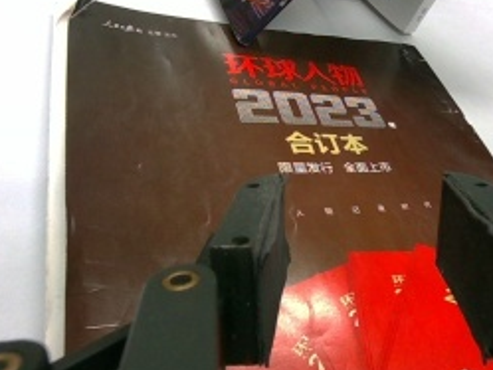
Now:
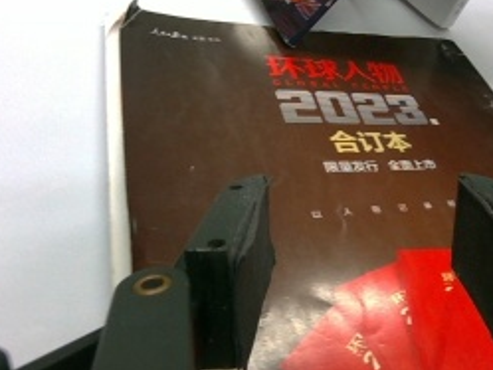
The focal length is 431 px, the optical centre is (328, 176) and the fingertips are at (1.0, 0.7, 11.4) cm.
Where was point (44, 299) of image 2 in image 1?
out of view
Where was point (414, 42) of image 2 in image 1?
[376, 46]
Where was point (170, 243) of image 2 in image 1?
[111, 242]
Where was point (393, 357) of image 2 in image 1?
[338, 359]
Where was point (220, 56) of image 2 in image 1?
[176, 52]
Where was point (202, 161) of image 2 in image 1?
[152, 159]
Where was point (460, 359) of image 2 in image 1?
[406, 360]
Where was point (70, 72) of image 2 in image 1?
[12, 62]
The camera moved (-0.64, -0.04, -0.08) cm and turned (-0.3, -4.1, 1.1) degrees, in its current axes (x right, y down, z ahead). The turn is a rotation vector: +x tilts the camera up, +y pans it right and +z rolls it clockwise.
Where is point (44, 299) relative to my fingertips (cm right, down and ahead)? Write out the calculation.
Match in image 1: out of view, so can't triangulate
Depth ≈ 12.4 cm
Right of the camera = (x − centre x) × depth / focal length = (44 − 328) × 12.4 / 431 = -8.2 cm
Down from the camera = (y − centre y) × depth / focal length = (299 − 176) × 12.4 / 431 = 3.5 cm
Offset = (right, down, depth) − fingertips = (-8.2, 3.5, 12.4) − (1.0, 0.7, 11.4) = (-9.2, 2.8, 1.0) cm
Between the fingers? no
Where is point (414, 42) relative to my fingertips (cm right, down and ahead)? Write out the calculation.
Match in image 1: (376, 46)
Lens distortion: small
Without the rotation = (376, 46) rotated by (0.3, 4.1, -1.1) degrees = (405, 41)
Shift in x = 405 − 414 = -9 px, too small to triangulate
Depth ≈ 28.1 cm
Right of the camera = (x − centre x) × depth / focal length = (414 − 328) × 28.1 / 431 = 5.6 cm
Down from the camera = (y − centre y) × depth / focal length = (42 − 176) × 28.1 / 431 = -8.7 cm
Offset = (right, down, depth) − fingertips = (5.6, -8.7, 28.1) − (1.0, 0.7, 11.4) = (4.6, -9.4, 16.7) cm
Between the fingers? no
